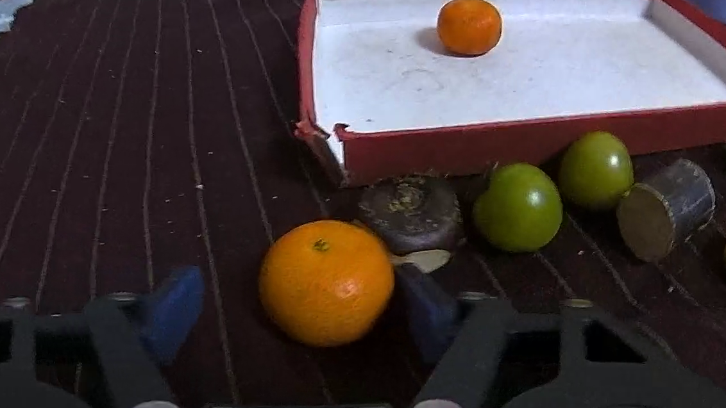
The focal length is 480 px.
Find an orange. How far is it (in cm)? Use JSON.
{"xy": [326, 278], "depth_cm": 13.7}
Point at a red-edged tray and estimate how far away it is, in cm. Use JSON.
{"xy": [624, 59], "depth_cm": 27.7}
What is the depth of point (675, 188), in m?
0.143
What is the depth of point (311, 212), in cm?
20.0
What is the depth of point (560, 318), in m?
0.082
